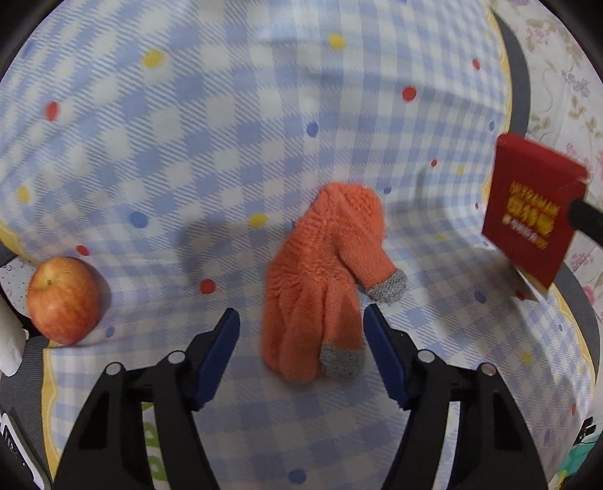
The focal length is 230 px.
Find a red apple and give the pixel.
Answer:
(62, 299)

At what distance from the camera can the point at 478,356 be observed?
122 mm

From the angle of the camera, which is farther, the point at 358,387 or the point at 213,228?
the point at 213,228

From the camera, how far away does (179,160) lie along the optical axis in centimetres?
11.2

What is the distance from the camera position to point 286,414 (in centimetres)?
10.4

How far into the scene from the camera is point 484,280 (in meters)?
0.176

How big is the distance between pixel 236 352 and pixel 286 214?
110mm

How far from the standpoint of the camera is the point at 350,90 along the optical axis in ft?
0.413

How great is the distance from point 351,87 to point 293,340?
0.164 meters

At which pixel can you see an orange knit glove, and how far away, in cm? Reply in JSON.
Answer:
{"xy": [320, 279], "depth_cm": 15.4}

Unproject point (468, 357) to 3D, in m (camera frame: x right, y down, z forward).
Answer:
(0.120, 0.073, 0.122)

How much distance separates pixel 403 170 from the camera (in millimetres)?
195

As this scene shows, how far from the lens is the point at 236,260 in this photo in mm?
190

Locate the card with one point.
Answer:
(531,210)

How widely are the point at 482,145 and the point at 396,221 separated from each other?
0.161 metres

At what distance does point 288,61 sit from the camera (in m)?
0.101

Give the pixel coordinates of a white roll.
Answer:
(7, 339)

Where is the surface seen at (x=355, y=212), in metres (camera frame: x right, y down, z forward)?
(0.041, -0.032, 0.171)

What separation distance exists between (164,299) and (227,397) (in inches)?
4.29

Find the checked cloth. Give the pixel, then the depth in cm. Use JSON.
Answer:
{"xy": [263, 132], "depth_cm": 12.6}

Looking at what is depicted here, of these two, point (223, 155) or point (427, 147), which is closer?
point (223, 155)

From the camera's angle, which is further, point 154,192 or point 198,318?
point 198,318
